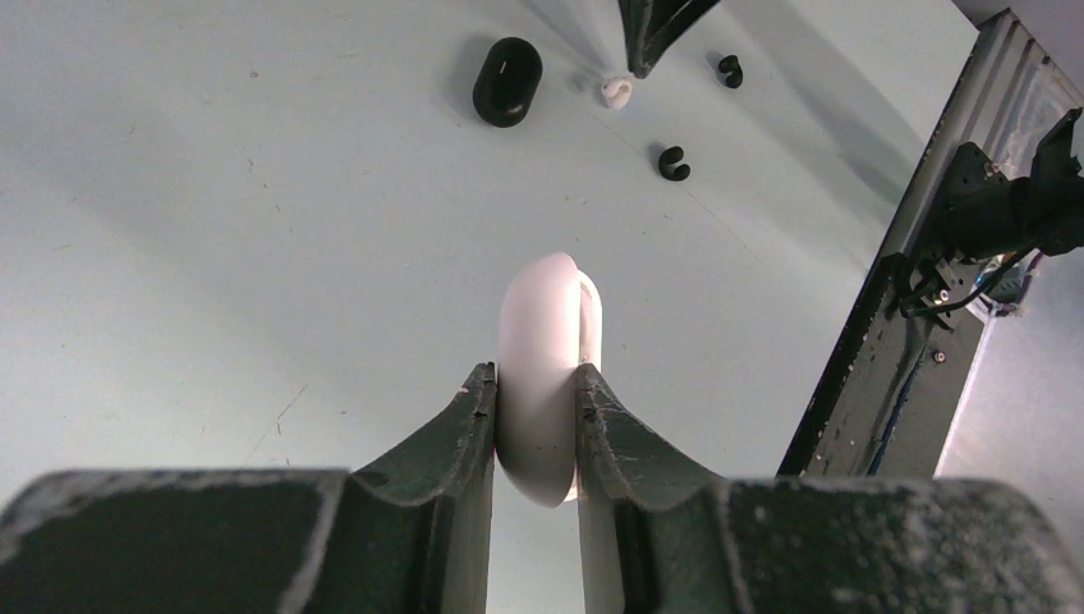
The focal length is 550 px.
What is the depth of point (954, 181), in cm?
53.1
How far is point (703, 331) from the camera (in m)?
0.416
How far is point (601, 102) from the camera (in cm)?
41.8
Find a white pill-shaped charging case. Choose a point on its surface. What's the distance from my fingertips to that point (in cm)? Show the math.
Where the fingertips would meet: pixel (539, 378), depth ≈ 14.9 cm
White pill-shaped charging case: pixel (551, 307), depth ≈ 13.7 cm
Forward = object depth - fingertip depth = 13.7 - 14.9 = -1.2 cm
Right of the fingertips ≈ 0.3 cm
Down from the fingertips ≈ -1.9 cm
Straight-line distance = sqrt(forward^2 + right^2 + down^2) = sqrt((-1.2)^2 + 0.3^2 + (-1.9)^2) = 2.3 cm
